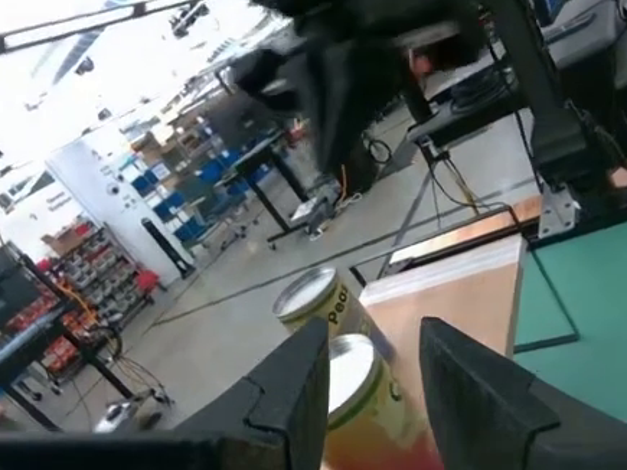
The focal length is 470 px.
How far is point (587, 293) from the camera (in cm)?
55.8
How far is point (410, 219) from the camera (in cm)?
343.8
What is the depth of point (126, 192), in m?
5.51
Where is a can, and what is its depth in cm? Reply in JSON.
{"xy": [381, 457], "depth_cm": 25.3}
